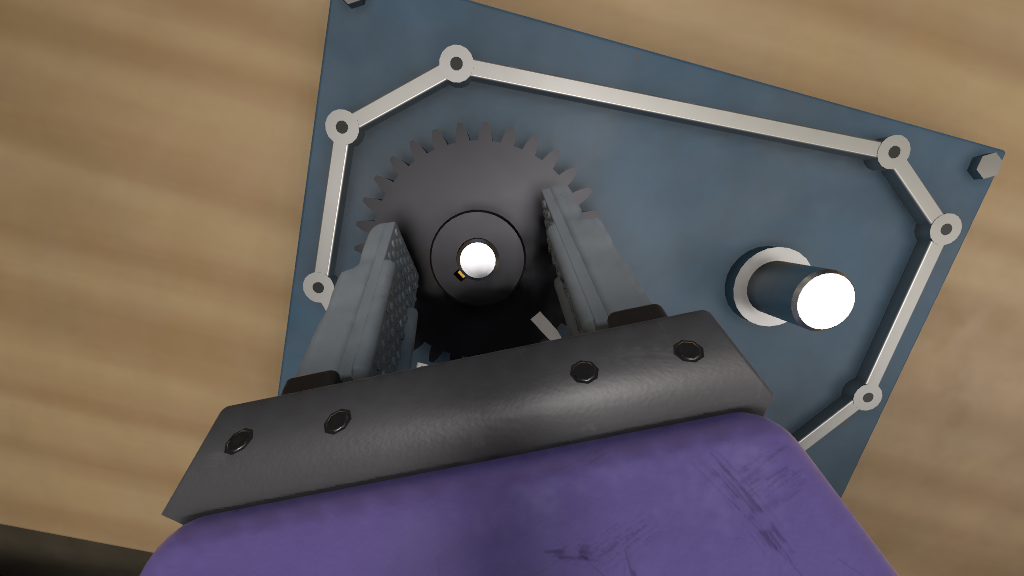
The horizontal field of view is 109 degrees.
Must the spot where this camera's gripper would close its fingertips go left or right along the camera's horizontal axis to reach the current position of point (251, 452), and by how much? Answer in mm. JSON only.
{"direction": "left", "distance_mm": 29}

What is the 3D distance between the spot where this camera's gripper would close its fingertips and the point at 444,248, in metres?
0.016

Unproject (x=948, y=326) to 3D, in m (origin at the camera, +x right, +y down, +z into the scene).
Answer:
(0.265, 0.023, 0.223)

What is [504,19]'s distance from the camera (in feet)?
0.567

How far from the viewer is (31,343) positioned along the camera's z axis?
8.67 inches

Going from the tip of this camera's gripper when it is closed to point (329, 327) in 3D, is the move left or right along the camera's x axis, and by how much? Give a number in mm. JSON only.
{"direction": "left", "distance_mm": 34}

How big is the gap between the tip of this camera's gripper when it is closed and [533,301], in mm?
47

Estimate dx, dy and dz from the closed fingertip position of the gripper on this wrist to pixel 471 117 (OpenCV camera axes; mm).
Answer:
(-5, -62, 30)

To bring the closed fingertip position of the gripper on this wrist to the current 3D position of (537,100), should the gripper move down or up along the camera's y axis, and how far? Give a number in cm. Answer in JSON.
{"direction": "up", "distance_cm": 7.0}

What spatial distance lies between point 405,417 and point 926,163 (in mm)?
275

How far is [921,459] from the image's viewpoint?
24.0 centimetres

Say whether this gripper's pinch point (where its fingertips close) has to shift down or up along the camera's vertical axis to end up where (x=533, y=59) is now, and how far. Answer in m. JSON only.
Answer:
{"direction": "up", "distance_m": 0.088}

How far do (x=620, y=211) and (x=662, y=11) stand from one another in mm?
105

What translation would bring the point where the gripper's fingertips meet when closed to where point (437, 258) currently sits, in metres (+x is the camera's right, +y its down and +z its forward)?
(-0.017, 0.009, 0.007)

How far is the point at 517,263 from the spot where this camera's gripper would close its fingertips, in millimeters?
22

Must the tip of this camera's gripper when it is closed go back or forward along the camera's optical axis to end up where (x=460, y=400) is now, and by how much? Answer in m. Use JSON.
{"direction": "back", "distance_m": 0.089}

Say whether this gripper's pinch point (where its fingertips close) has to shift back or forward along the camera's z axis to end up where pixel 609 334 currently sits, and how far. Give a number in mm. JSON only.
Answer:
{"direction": "back", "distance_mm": 84}

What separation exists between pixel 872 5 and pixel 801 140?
8.8cm

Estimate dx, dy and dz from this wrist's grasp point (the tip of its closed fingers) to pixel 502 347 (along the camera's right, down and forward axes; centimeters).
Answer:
(1.0, 5.1, 3.2)

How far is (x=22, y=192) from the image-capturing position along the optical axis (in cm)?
20.3
